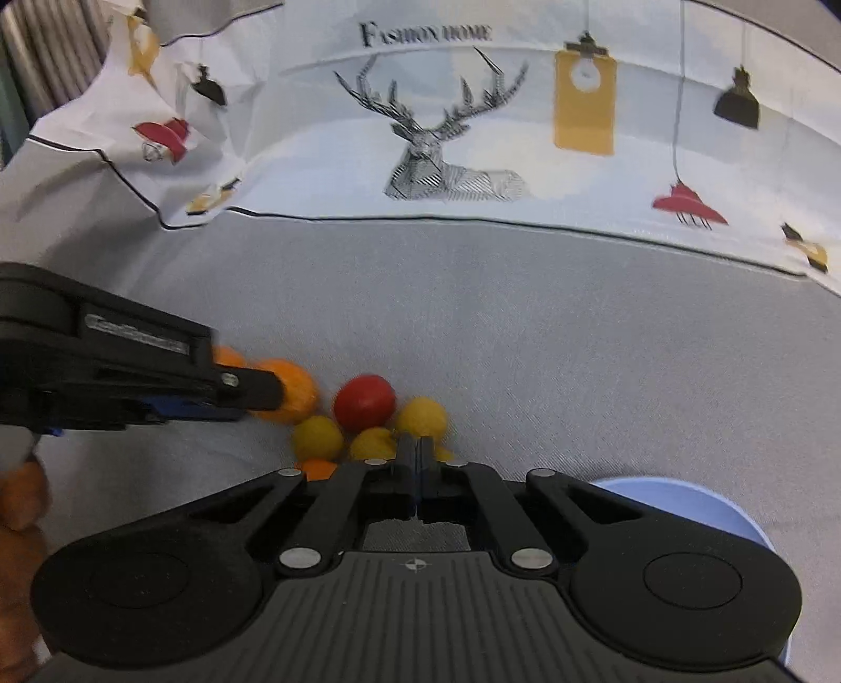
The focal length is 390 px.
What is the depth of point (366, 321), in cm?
24.6
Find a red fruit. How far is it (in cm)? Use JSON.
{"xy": [363, 400], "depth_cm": 19.6}
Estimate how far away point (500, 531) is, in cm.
6.6
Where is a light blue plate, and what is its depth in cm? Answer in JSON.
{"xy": [683, 504], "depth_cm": 14.2}
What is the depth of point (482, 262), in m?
0.260
